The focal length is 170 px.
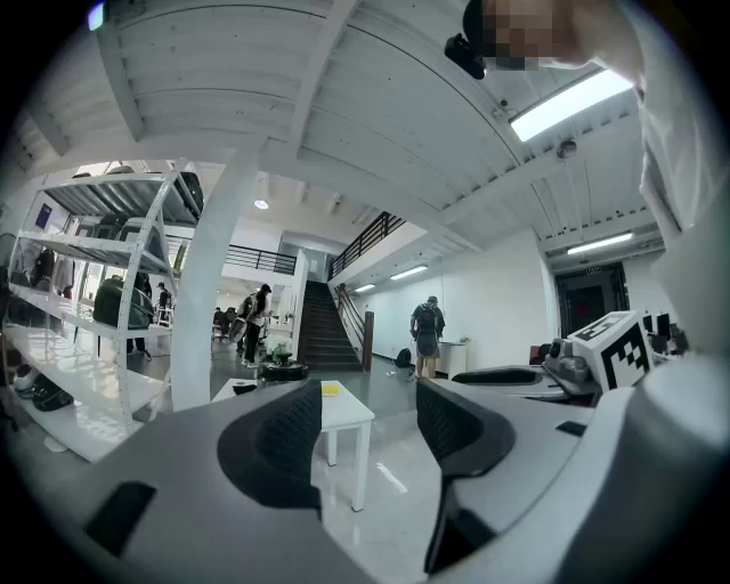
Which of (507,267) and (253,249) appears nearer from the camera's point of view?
(507,267)

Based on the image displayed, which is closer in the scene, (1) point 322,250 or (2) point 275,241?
(2) point 275,241

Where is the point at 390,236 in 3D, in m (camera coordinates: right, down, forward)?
(0.451, -1.166, 3.299)

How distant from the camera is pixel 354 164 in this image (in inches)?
63.79

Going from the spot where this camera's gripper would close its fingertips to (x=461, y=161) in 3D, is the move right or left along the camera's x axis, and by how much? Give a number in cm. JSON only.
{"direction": "right", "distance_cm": 96.6}

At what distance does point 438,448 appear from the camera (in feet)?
0.197

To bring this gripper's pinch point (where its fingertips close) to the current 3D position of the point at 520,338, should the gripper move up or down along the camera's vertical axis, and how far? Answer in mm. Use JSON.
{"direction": "down", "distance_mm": 591}

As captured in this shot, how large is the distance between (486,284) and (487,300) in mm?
287

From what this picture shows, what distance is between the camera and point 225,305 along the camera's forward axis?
220.97 inches

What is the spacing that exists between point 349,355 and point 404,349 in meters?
1.369

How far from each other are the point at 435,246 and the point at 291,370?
334.8cm

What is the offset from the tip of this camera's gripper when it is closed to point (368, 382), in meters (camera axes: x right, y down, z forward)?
(0.011, 1.426, 2.632)

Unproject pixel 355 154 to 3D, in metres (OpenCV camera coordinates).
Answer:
(-0.130, -1.461, 1.493)

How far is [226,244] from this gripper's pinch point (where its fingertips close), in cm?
162.7

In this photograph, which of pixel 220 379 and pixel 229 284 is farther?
pixel 229 284

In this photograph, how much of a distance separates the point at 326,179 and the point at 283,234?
265.78 inches

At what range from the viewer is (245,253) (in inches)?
235.05

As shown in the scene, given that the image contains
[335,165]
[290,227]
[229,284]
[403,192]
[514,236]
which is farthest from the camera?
[290,227]

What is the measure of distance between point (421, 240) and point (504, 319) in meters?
1.884

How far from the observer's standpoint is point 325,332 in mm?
4258

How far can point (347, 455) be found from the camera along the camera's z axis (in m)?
1.045

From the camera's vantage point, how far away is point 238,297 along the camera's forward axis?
6.002m

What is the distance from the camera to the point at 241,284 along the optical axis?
6023mm

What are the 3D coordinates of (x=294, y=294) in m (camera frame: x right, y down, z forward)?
(-1.535, -0.013, 3.471)

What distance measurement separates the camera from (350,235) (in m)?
8.034

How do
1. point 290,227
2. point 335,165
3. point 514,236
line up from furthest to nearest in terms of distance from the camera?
1. point 290,227
2. point 514,236
3. point 335,165

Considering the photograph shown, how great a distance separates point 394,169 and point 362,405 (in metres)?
2.191
